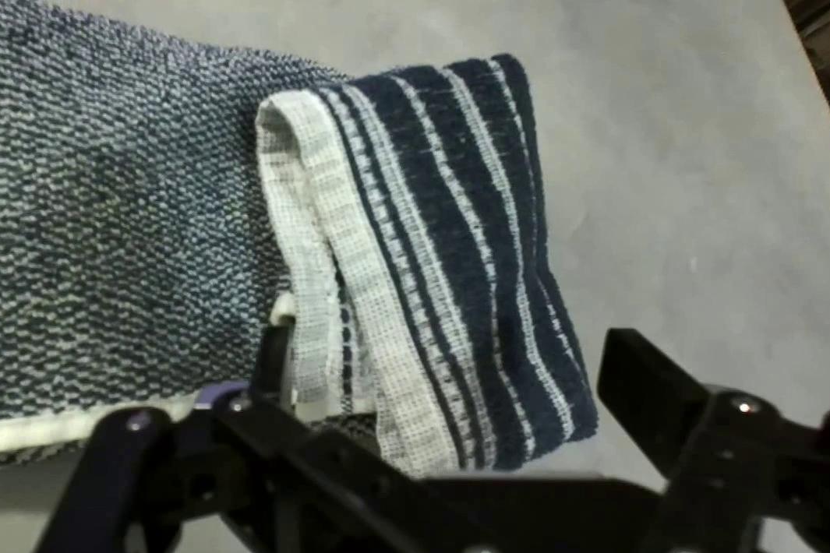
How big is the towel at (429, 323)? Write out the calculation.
Actual size ≈ 12.8 cm
Edge pixels: (381, 75), (458, 468)
Apparent size = √((458 − 381)² + (468 − 75)²) = 400 px
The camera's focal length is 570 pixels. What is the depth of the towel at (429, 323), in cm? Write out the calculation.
Depth = focal length × actual size / apparent size = 570 × 12.8 / 400 = 18.2 cm
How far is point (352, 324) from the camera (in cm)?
17.8
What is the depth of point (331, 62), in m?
0.253
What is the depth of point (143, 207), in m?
0.171
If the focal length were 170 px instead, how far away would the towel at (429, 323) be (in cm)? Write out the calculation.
Depth = focal length × actual size / apparent size = 170 × 12.8 / 400 = 5.4 cm
